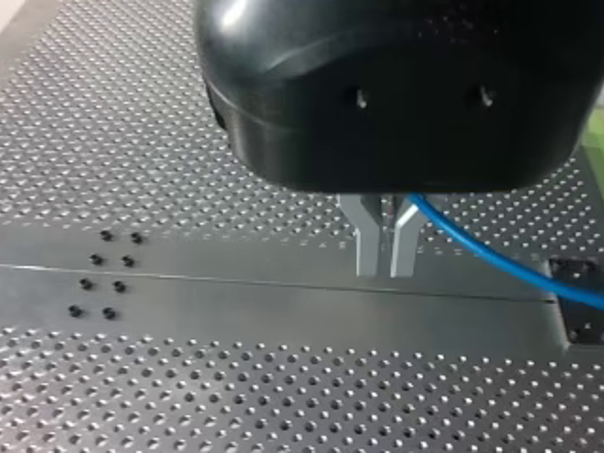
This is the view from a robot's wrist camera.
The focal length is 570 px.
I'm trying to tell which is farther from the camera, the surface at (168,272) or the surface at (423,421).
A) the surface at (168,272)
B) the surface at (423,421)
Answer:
A
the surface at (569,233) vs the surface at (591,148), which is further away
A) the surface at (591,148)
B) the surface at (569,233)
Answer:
A
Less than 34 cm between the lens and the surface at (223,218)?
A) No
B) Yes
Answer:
A
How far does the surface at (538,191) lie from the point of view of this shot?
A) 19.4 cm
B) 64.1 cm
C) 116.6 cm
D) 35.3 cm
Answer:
B
